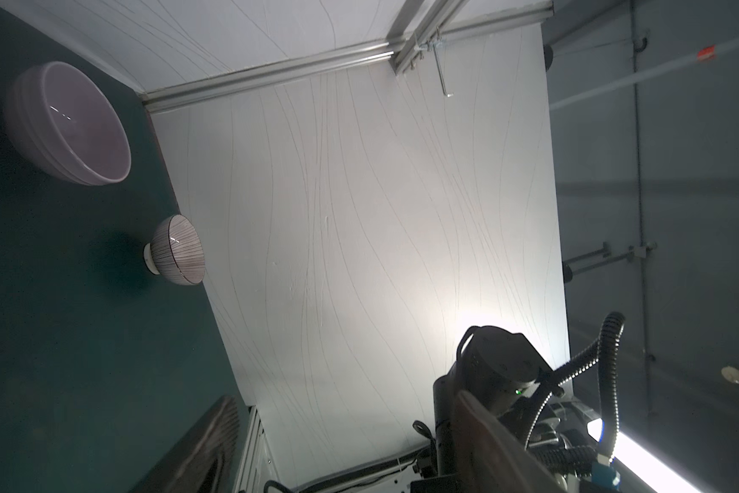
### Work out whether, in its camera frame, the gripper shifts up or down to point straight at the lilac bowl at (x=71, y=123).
Up

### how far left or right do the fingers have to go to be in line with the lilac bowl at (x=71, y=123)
30.0cm left

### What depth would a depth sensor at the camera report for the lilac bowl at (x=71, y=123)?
Around 31.7cm

